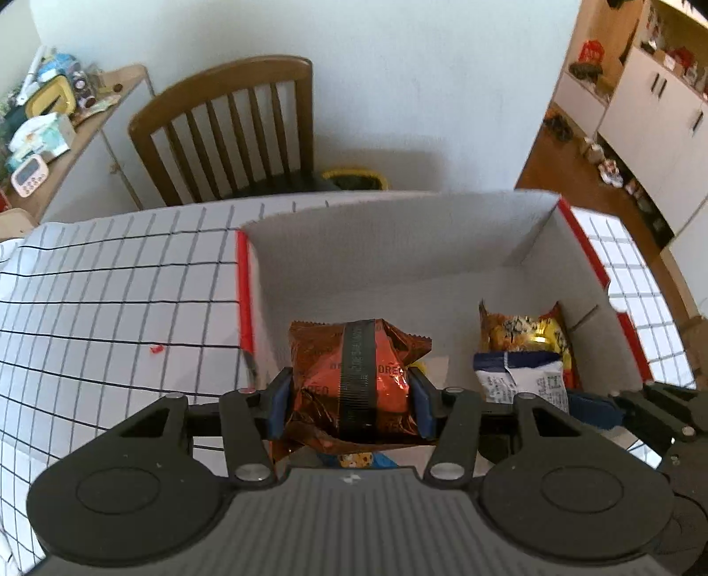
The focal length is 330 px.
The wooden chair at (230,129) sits 73.0 cm from the camera.
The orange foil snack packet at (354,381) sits 12.4 cm from the camera.
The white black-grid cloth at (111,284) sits 31.9 cm from the camera.
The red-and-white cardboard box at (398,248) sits 27.5 cm from the camera.
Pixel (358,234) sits 25.2 cm from the camera.
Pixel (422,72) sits 79.2 cm from the camera.
